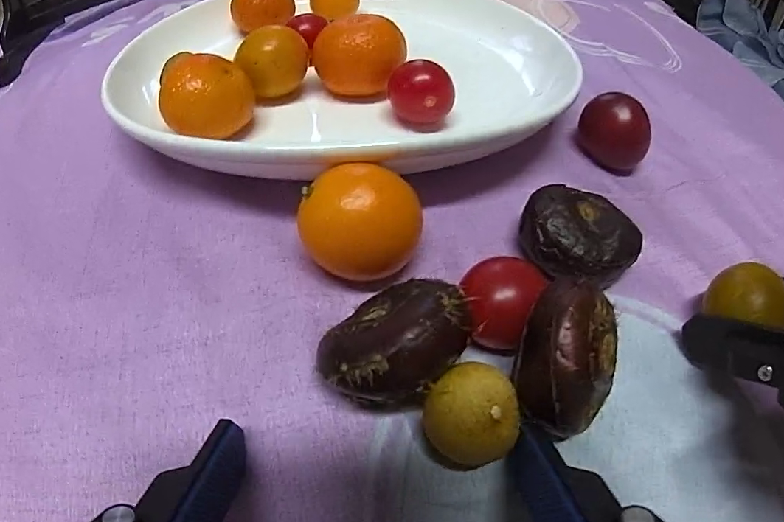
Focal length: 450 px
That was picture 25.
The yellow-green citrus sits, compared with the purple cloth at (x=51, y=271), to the right in the photo.
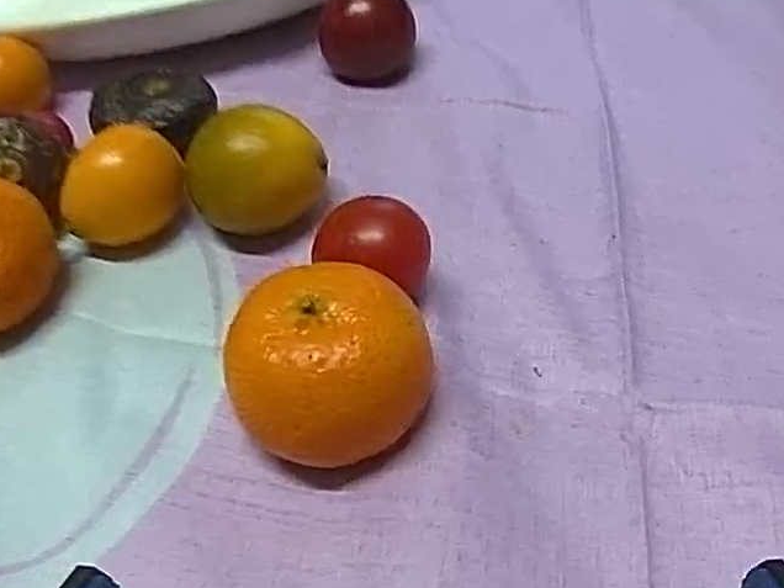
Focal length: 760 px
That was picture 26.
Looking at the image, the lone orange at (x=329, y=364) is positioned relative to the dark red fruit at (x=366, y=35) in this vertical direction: down.
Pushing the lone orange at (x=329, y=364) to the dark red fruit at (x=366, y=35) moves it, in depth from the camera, farther
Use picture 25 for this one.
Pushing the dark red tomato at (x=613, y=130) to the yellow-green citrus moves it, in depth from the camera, closer
